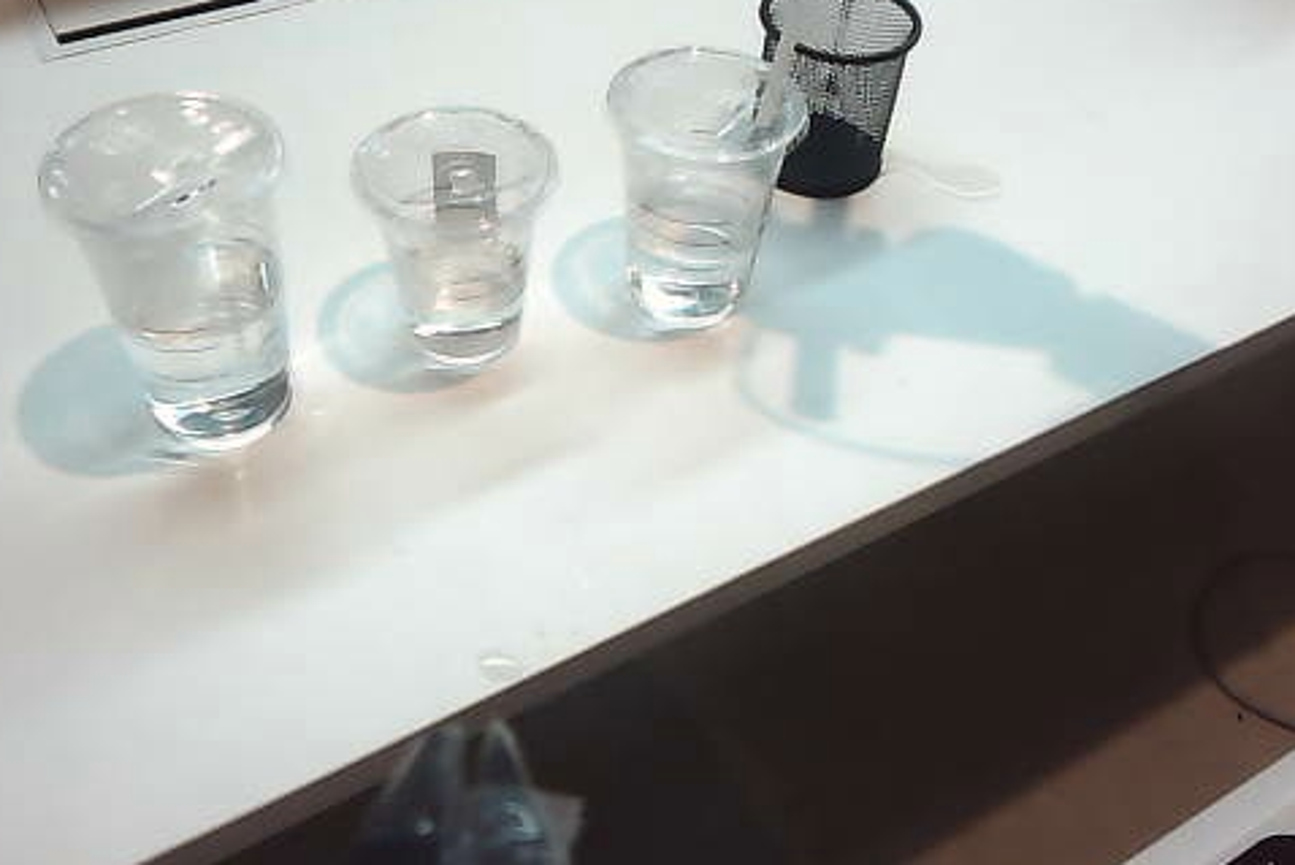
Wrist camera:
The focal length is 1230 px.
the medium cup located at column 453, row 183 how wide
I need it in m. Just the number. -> 0.079
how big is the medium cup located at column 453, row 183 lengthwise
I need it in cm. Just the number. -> 12.0
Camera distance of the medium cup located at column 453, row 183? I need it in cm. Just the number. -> 57.8
